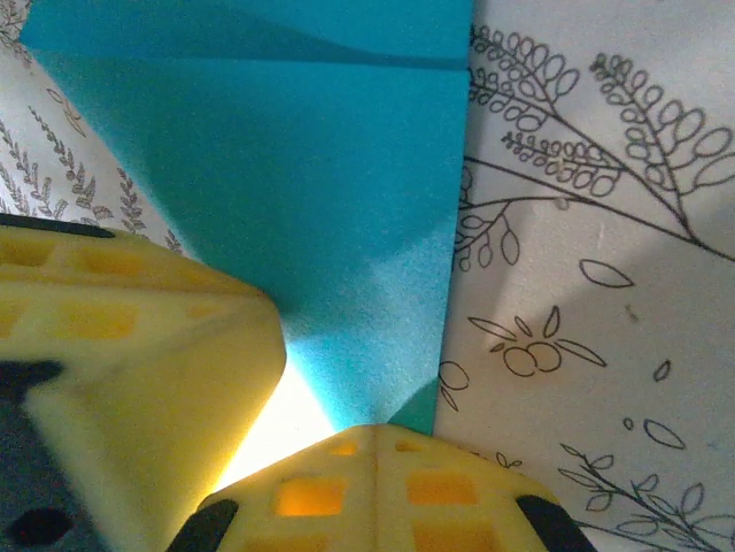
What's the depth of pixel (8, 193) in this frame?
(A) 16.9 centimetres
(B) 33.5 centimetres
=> A
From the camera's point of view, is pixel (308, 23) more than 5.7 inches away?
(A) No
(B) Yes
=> A
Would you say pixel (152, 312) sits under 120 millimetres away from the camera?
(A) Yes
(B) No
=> A
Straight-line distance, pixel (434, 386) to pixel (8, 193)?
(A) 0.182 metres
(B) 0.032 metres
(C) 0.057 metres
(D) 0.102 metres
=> A
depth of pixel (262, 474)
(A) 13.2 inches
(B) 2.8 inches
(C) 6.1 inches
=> B
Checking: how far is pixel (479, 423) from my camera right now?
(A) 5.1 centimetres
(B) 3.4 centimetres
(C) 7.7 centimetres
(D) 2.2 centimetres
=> C
